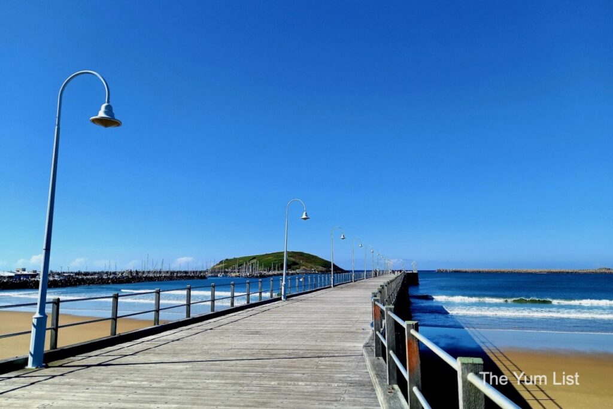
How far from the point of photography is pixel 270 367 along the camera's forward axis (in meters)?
6.96

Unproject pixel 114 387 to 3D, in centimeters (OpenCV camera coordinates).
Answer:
(-269, 257, 577)

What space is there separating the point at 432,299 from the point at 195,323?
2006 inches

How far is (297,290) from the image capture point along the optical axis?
1001 inches

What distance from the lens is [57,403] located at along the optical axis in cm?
510

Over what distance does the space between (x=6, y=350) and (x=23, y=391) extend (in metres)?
15.2

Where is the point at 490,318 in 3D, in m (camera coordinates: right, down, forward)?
(15.50, 9.58, 34.69)

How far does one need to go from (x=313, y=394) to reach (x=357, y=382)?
84 centimetres

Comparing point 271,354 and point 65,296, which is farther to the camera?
point 65,296

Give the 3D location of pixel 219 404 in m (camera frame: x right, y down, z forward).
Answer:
(-1.07, 2.47, 5.10)

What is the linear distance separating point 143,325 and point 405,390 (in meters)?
21.7

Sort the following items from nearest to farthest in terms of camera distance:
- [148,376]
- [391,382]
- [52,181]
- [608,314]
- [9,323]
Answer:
[391,382], [148,376], [52,181], [9,323], [608,314]

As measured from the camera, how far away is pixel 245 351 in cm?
824

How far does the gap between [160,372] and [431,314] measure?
3579cm

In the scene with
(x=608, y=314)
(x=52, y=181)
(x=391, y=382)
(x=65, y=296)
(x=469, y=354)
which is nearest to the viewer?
(x=391, y=382)

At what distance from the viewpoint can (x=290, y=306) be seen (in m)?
17.7

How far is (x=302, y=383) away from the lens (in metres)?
6.00

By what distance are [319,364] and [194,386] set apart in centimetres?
224

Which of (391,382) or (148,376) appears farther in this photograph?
(148,376)

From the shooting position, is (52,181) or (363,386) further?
(52,181)

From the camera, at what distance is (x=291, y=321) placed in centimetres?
1270

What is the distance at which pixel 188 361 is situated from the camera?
292 inches

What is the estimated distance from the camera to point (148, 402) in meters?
5.14
